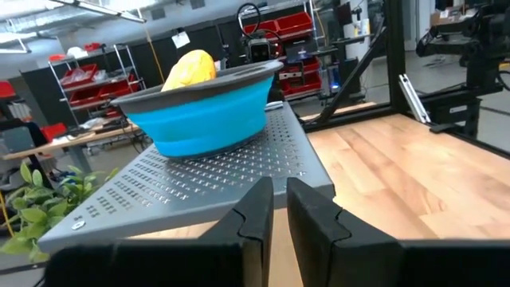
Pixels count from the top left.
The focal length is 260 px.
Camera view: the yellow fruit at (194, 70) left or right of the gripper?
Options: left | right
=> left
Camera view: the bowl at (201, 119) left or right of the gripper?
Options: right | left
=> left
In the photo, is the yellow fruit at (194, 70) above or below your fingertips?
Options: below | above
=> above
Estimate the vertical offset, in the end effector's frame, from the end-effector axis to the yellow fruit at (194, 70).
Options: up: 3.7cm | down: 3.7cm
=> up: 3.7cm
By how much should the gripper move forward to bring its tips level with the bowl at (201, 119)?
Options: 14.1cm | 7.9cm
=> 14.1cm
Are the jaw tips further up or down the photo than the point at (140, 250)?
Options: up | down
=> up
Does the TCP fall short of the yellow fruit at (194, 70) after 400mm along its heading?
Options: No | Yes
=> No
